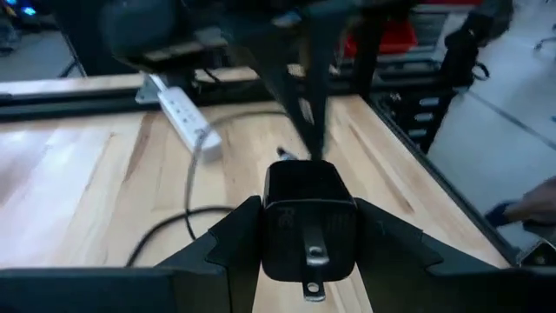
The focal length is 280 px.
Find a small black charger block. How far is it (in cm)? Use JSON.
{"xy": [309, 231], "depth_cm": 8.8}
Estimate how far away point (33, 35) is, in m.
3.628
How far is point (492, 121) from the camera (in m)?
2.091
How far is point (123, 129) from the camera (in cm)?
48.5
